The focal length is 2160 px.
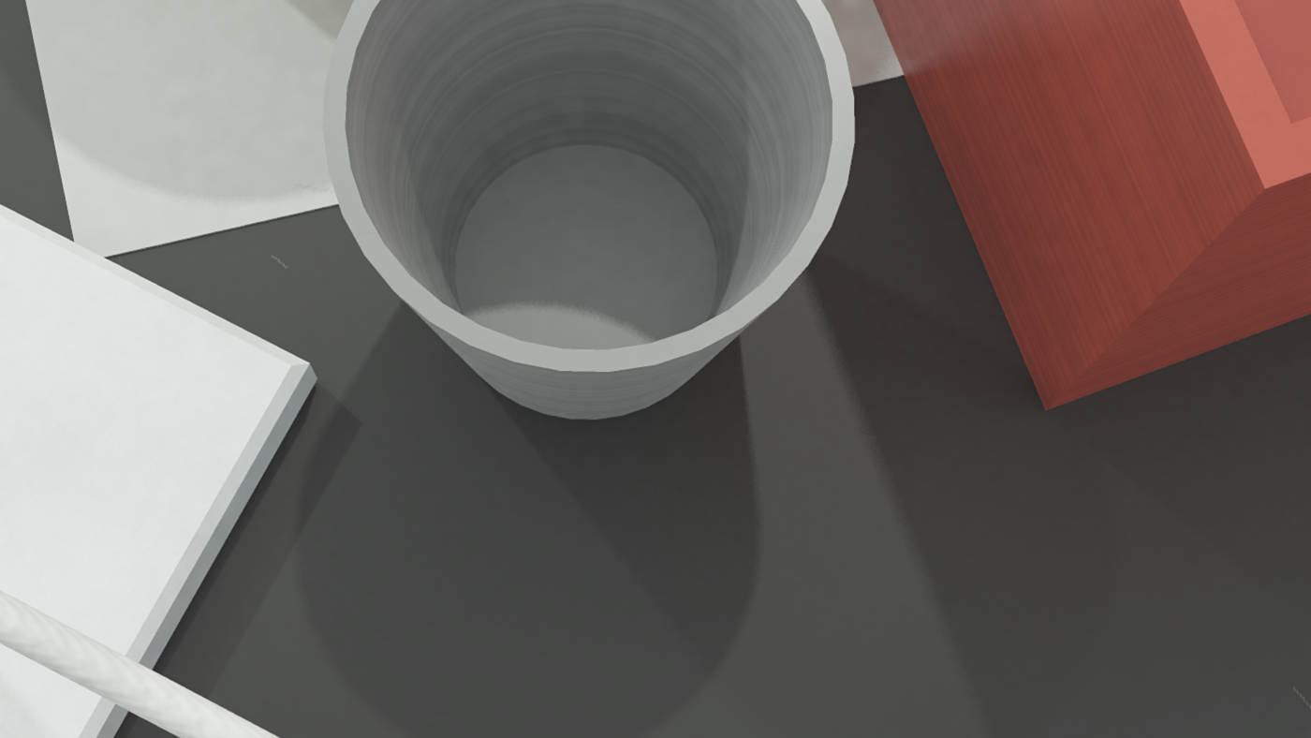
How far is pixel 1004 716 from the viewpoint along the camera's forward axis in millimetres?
356

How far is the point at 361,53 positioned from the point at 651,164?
0.09 meters

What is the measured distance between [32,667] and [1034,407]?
0.557 feet

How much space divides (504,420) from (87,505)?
6.9 cm

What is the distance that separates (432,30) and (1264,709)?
0.577 ft

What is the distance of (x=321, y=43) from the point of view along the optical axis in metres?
0.38

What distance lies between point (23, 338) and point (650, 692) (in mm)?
117

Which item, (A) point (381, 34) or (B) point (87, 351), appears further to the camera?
(B) point (87, 351)

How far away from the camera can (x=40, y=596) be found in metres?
0.34

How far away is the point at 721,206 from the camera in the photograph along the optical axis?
0.36m

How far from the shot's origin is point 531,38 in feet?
1.10

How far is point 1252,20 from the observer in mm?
383

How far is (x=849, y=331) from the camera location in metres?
0.37

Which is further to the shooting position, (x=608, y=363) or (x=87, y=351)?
(x=87, y=351)

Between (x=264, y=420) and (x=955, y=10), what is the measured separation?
0.421ft

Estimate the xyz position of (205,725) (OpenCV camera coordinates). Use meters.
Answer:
(-0.038, 0.030, 0.180)

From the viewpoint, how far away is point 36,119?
1.228ft

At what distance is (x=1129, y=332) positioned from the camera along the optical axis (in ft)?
1.05

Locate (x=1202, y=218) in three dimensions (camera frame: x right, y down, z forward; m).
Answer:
(0.069, -0.019, 0.273)

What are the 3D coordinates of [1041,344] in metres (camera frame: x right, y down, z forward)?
(0.064, -0.004, 0.357)

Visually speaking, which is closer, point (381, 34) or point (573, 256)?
point (381, 34)
